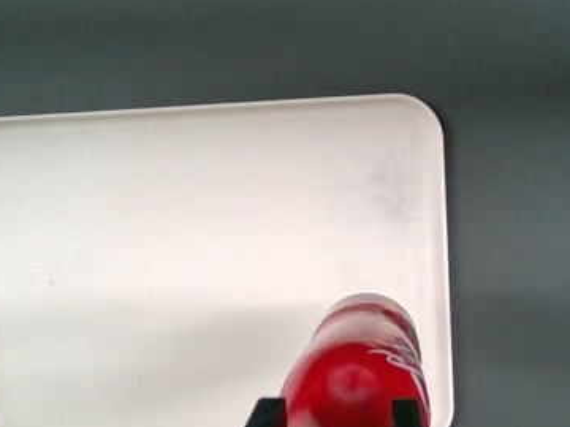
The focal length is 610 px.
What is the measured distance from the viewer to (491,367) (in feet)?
1.456

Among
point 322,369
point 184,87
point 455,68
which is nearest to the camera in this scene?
point 322,369

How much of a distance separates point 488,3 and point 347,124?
5.32 inches

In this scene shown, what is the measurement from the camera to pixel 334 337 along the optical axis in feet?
0.715

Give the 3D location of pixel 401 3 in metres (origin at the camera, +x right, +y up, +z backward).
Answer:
(0.086, 0.154, -0.443)

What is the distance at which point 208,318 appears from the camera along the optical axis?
19.00 inches

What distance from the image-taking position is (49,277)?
50.5 centimetres

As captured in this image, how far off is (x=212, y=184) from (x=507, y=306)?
0.241m

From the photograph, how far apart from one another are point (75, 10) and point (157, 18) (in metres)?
0.065

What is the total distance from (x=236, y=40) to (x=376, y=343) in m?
0.321

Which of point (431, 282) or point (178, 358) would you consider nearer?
point (431, 282)

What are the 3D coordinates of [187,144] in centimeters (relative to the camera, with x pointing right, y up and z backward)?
(-7.2, 5.2, -47.8)

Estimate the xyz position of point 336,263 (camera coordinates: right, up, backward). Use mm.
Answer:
(40, -38, -461)

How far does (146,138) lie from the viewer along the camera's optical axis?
19.06 inches

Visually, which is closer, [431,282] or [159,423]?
[431,282]

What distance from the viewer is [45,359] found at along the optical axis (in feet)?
1.674

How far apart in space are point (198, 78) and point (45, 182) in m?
0.146

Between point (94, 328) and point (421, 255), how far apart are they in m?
0.263

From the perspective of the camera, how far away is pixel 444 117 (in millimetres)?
441

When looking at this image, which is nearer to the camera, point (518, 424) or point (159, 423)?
point (518, 424)

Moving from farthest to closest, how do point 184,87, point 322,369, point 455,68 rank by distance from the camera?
point 184,87, point 455,68, point 322,369

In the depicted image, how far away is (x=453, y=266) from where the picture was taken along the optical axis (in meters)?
0.445

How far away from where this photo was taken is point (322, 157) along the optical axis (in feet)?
1.507
